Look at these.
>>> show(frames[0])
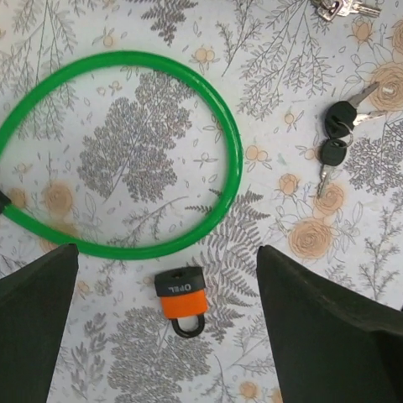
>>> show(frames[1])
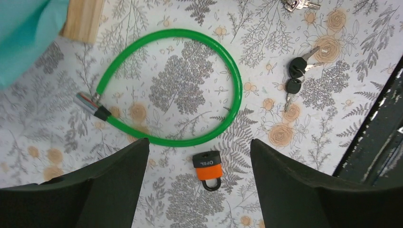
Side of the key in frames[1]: right.
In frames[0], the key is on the right.
